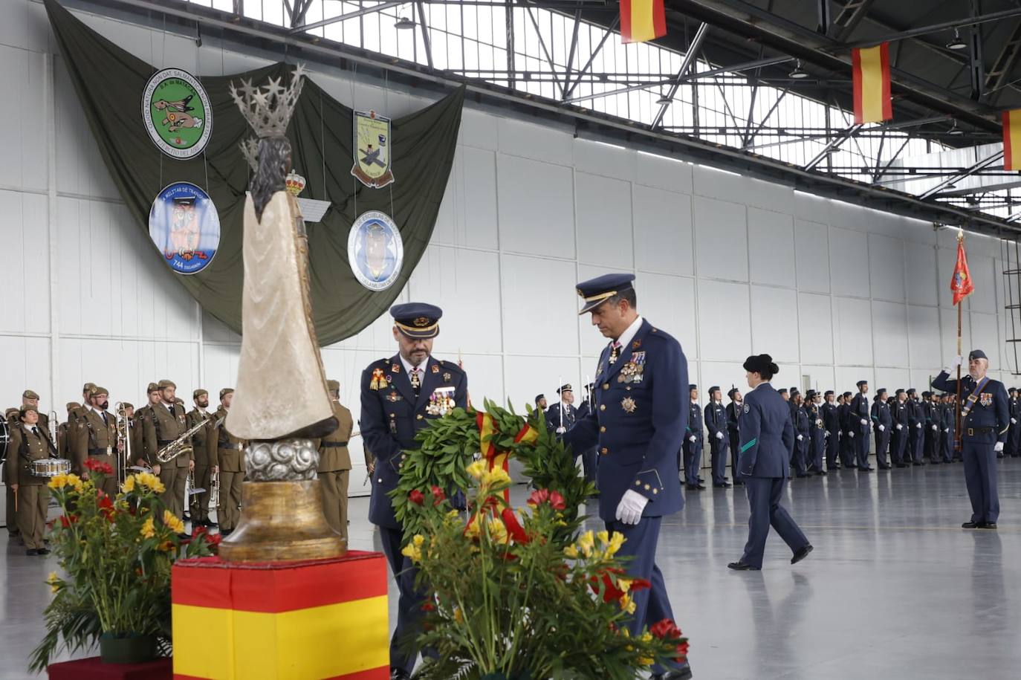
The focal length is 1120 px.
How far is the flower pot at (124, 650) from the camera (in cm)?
417.2
